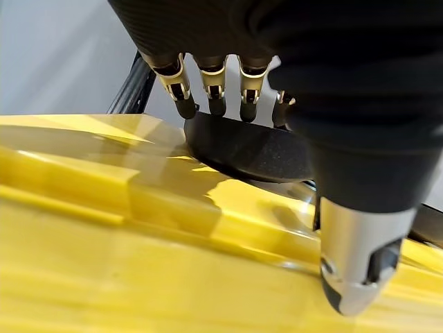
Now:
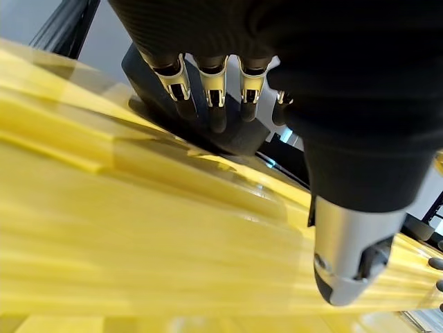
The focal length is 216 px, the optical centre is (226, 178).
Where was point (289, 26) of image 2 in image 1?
on the gripper
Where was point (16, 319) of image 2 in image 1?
out of view
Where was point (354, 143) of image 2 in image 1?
on the gripper
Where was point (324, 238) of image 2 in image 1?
on the gripper
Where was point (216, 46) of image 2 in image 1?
on the gripper
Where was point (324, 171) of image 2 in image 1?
on the gripper
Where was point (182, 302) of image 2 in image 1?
out of view
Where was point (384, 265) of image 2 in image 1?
on the gripper
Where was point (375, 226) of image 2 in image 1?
on the gripper
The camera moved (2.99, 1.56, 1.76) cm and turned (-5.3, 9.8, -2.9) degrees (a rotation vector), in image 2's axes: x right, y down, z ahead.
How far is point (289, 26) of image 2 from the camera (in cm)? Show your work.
Match in image 1: it moves with the camera, so can't triangulate
Depth ≈ 5.0 cm
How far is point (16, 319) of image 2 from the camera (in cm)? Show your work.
Match in image 1: out of view, so can't triangulate
Depth ≈ 7.7 cm
